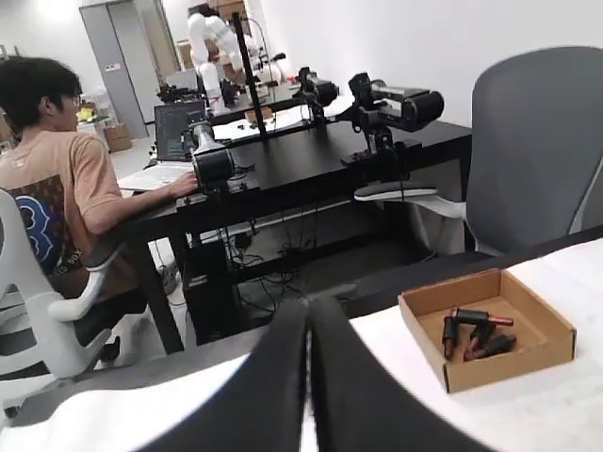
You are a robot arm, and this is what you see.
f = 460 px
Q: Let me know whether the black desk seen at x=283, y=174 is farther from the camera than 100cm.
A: yes
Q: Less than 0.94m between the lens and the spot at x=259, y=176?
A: no
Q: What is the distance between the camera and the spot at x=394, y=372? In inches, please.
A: 22in
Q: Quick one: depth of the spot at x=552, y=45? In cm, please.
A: 112cm
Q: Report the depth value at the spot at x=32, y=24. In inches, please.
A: 221in
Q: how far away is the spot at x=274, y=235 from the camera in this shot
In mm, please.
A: 2829mm
